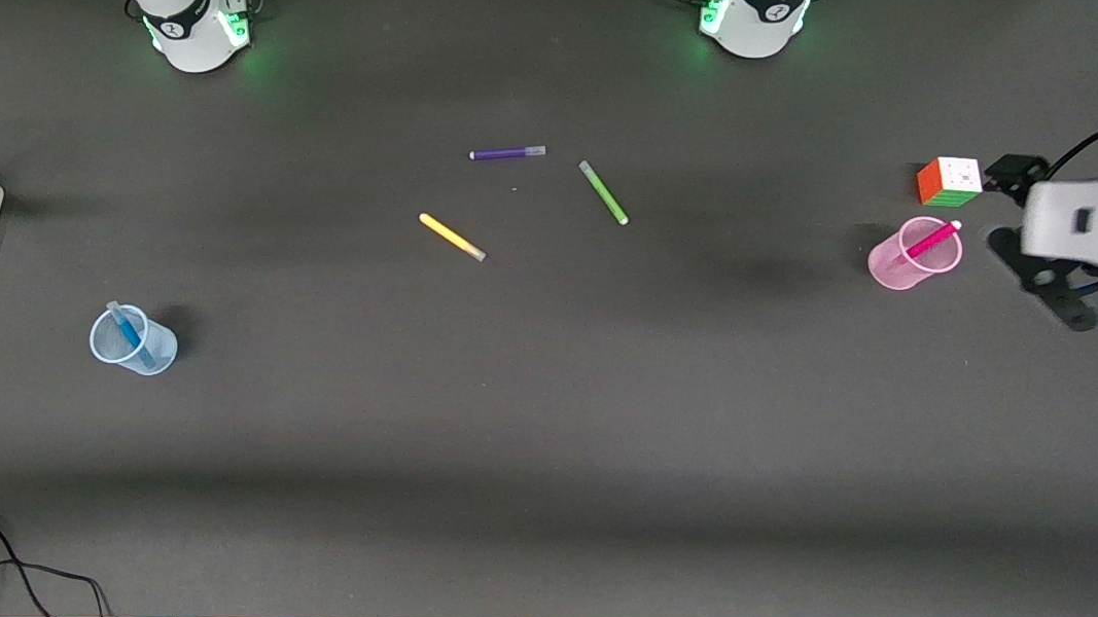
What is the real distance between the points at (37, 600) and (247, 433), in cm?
36.0
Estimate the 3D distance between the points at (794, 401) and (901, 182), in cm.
43.3
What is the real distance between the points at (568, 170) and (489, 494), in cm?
55.0
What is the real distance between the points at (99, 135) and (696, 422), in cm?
114.2
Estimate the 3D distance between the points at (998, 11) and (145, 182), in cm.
158.7
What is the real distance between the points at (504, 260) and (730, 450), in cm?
44.6
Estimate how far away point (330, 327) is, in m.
1.086
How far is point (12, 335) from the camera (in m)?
1.104
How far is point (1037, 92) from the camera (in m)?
1.174
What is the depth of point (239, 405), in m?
1.043
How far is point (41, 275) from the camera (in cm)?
113.8
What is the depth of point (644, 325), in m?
1.064
